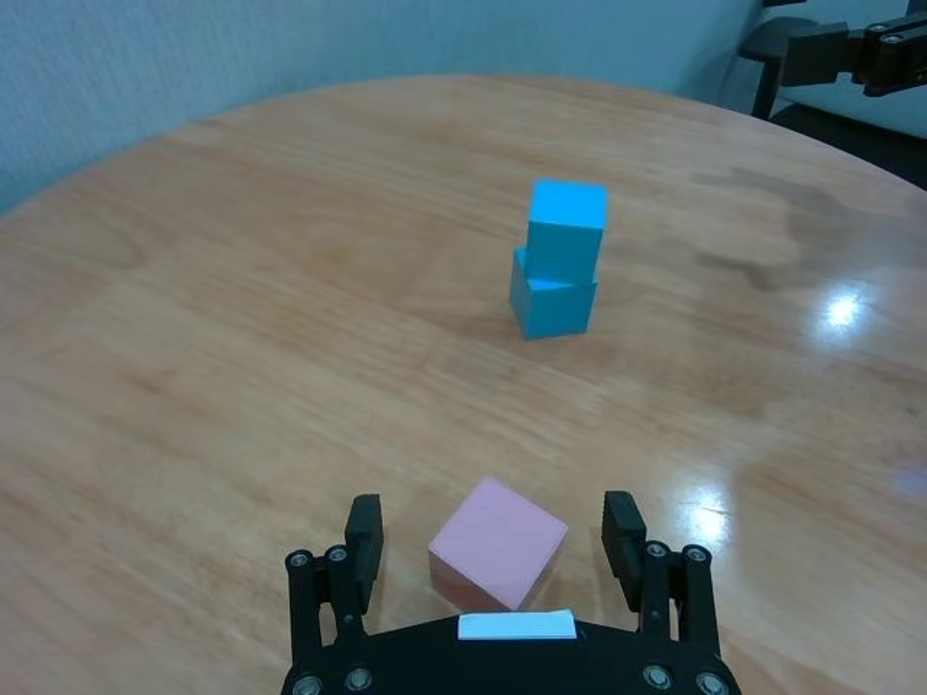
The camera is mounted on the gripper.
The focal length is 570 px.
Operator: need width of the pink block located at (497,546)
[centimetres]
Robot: That'd be about 3.1 cm.
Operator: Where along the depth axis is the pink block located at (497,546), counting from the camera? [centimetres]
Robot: Estimated at 16.3 cm.
